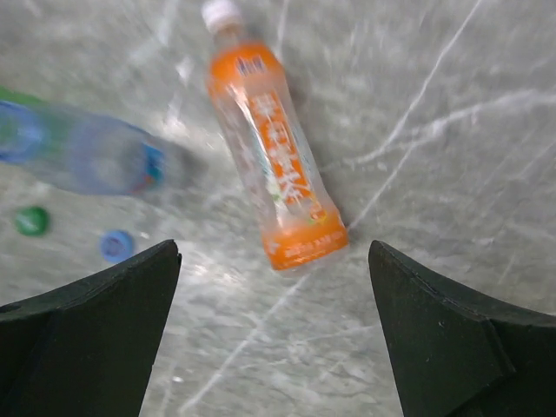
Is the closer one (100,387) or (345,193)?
(100,387)

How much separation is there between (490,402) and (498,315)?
0.053 feet

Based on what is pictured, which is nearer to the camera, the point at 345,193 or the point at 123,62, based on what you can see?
the point at 345,193

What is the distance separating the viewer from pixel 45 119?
0.186 meters

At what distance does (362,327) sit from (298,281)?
69 millimetres

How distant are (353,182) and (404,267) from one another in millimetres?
197

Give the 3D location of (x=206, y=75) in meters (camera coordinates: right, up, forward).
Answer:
(-0.073, 0.123, 0.317)

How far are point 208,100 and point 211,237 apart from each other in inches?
5.04

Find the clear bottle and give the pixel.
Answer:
(104, 156)

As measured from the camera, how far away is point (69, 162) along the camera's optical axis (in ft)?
0.668

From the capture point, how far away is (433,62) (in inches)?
11.35

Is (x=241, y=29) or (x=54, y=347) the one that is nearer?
(x=54, y=347)

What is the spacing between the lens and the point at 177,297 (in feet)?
1.069

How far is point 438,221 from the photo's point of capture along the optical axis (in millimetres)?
290

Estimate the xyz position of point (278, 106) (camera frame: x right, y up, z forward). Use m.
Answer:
(-0.004, 0.074, 0.252)

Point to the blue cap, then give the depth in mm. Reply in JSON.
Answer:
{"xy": [115, 246], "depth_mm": 330}

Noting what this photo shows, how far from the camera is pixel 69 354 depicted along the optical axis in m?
0.076

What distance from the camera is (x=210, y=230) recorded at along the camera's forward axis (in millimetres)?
320

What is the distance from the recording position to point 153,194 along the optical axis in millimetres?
327
